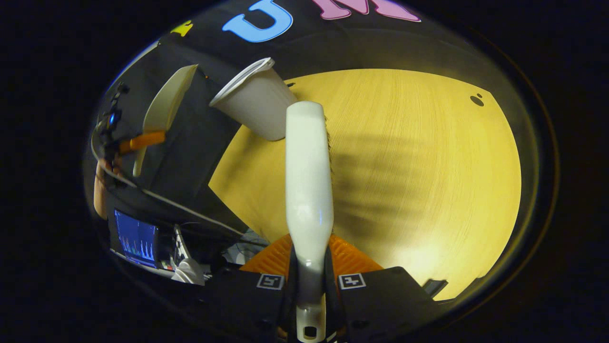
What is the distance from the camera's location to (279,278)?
6.4 centimetres

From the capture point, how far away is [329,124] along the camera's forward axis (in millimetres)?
371

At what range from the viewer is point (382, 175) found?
266mm

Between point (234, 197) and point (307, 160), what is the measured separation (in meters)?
0.458

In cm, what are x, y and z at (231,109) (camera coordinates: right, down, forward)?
(-17.4, -17.5, 29.9)

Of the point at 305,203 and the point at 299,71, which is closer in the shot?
the point at 305,203

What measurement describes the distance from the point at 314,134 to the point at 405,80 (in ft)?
1.502

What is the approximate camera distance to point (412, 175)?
9.27 inches

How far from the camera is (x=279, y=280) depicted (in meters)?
0.063

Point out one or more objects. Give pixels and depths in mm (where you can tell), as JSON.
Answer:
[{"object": "dustpan", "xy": [166, 103]}, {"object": "bin", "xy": [259, 112], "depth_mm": 325}, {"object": "small broom", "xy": [308, 172], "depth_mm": 100}, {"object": "wooden table", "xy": [419, 156], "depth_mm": 237}, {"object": "lit screen", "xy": [135, 238]}]

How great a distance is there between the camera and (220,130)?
0.811 meters

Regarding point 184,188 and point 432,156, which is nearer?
point 432,156

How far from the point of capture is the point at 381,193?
0.838ft

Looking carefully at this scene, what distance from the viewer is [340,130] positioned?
13.66 inches

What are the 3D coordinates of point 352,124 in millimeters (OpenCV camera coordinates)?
(113, -139, 338)

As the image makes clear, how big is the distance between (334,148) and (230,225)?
1286mm

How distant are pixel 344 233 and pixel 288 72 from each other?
754mm
